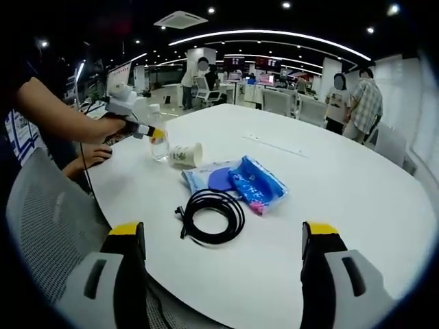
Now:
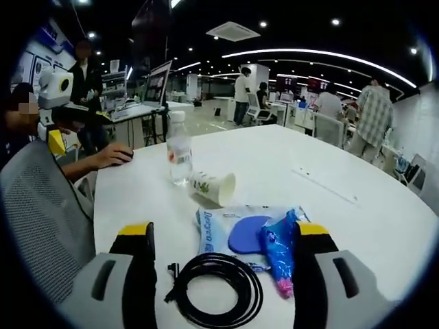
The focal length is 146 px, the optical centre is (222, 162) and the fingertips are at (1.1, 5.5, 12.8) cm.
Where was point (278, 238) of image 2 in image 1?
[240, 176]
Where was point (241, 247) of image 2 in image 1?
[218, 188]
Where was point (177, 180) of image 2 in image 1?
[159, 157]
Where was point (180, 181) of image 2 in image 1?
[161, 157]
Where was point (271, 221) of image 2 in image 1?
[233, 168]
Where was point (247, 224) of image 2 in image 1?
[217, 173]
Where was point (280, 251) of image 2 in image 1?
[244, 184]
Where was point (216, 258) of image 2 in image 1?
[206, 195]
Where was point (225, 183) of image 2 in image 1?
[196, 149]
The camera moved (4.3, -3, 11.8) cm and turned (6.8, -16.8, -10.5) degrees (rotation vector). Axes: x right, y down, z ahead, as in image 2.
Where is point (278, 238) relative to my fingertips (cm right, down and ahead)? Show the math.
Same point in image 1: (240, 176)
Lens distortion: too large to triangulate
Depth by eye ≈ 19.5 cm
Right of the camera ≈ 8.9 cm
Down from the camera ≈ 12.2 cm
From the fingertips = (right, down, depth) - fingertips = (8.9, 12.2, 19.5) - (1.1, 5.5, 12.8) = (7.8, 6.7, 6.7) cm
If I closed now, would that point be between the fingertips? no
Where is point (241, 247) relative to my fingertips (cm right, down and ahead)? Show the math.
Same point in image 1: (218, 188)
Lens distortion: too large to triangulate
Depth by eye ≈ 20.1 cm
Right of the camera ≈ 3.0 cm
Down from the camera ≈ 13.6 cm
From the fingertips = (right, down, depth) - fingertips = (3.0, 13.6, 20.1) - (1.1, 5.5, 12.8) = (1.9, 8.1, 7.3) cm
If I closed now, would that point be between the fingertips? no
